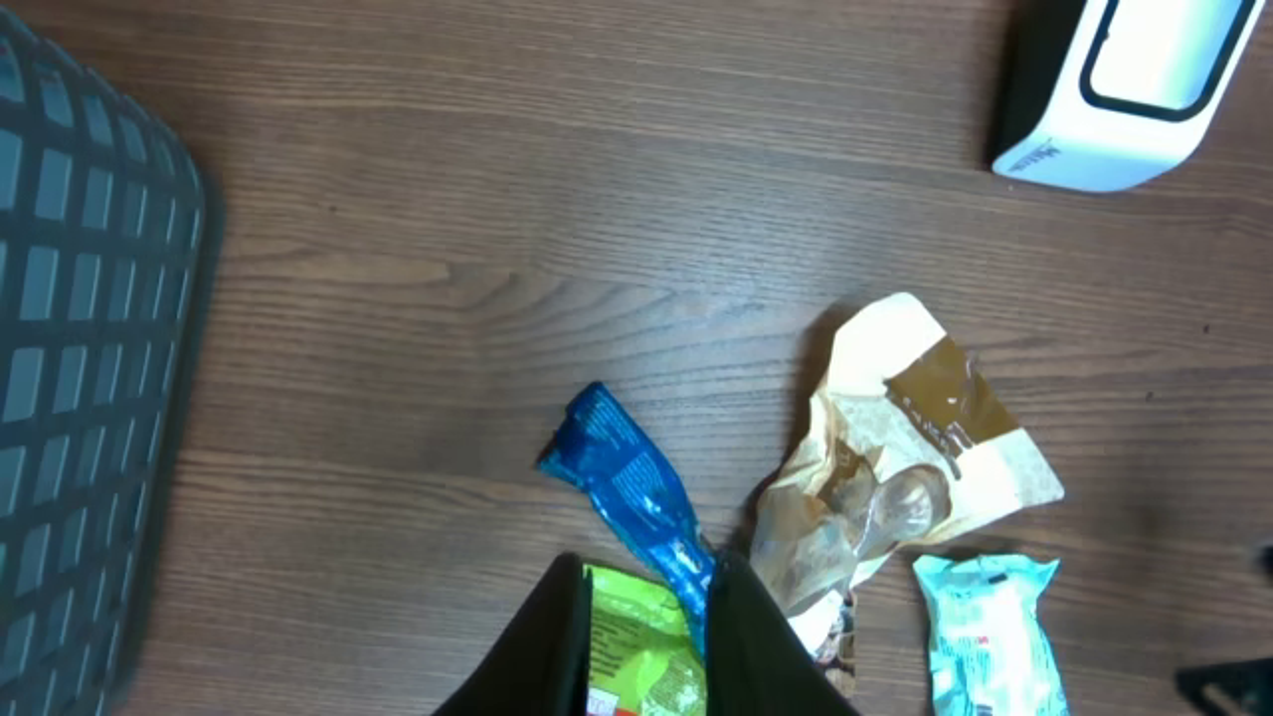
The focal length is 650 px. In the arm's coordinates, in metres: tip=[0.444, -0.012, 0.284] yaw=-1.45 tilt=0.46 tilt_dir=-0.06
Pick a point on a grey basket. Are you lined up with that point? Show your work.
Grey basket: at (108, 261)
Spot straight below the gripper: (592, 416)
Gap right in the image ≈ -0.202 m
Gap up in the image ≈ 0.070 m
Image right, in the arm's axes = (cos(yaw), sin(yaw)) = (cos(-1.45), sin(-1.45)) = (0.121, -0.993)
Image up, in the arm's axes = (-sin(yaw), cos(yaw)) = (0.993, 0.121)
Move = gap right · image right + gap up · image up = -0.202 · (0.121, -0.993) + 0.070 · (0.993, 0.121) = (0.045, 0.209) m
Goal = tip + move = (0.444, -0.012) + (0.045, 0.209) = (0.489, 0.197) m
Length of the move = √(0.045² + 0.209²) = 0.214 m
Lined up (within 0.02 m)? 0.214 ≥ 0.02, so no
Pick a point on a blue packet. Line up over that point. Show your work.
Blue packet: at (603, 456)
Spot straight below the gripper: (592, 416)
Gap right in the image ≈ 0.006 m
Gap up in the image ≈ -0.022 m
Image right, in the arm's axes = (cos(yaw), sin(yaw)) = (cos(-1.45), sin(-1.45)) = (0.121, -0.993)
Image up, in the arm's axes = (-sin(yaw), cos(yaw)) = (0.993, 0.121)
Move = gap right · image right + gap up · image up = 0.006 · (0.121, -0.993) + (-0.022) · (0.993, 0.121) = (-0.021, -0.009) m
Goal = tip + move = (0.444, -0.012) + (-0.021, -0.009) = (0.423, -0.021) m
Length of the move = √((-0.021)² + (-0.009)²) = 0.023 m
Lined up already (within 0.02 m)? 0.023 ≥ 0.02, so no
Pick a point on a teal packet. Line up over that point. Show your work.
Teal packet: at (991, 665)
Spot straight below the gripper: (592, 416)
Gap right in the image ≈ 0.238 m
Gap up in the image ≈ -0.147 m
Image right, in the arm's axes = (cos(yaw), sin(yaw)) = (cos(-1.45), sin(-1.45)) = (0.121, -0.993)
Image up, in the arm's axes = (-sin(yaw), cos(yaw)) = (0.993, 0.121)
Move = gap right · image right + gap up · image up = 0.238 · (0.121, -0.993) + (-0.147) · (0.993, 0.121) = (-0.117, -0.254) m
Goal = tip + move = (0.444, -0.012) + (-0.117, -0.254) = (0.327, -0.266) m
Length of the move = √((-0.117)² + (-0.254)²) = 0.280 m
Lined up already (within 0.02 m)? 0.280 ≥ 0.02, so no
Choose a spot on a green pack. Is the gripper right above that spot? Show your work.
Green pack: at (647, 679)
Spot straight below the gripper: (592, 416)
Gap right in the image ≈ 0.031 m
Gap up in the image ≈ -0.142 m
Image right, in the arm's axes = (cos(yaw), sin(yaw)) = (cos(-1.45), sin(-1.45)) = (0.121, -0.993)
Image up, in the arm's axes = (-sin(yaw), cos(yaw)) = (0.993, 0.121)
Move = gap right · image right + gap up · image up = 0.031 · (0.121, -0.993) + (-0.142) · (0.993, 0.121) = (-0.137, -0.048) m
Goal = tip + move = (0.444, -0.012) + (-0.137, -0.048) = (0.307, -0.060) m
Length of the move = √((-0.137)² + (-0.048)²) = 0.145 m
Lined up (within 0.02 m)? 0.145 ≥ 0.02, so no
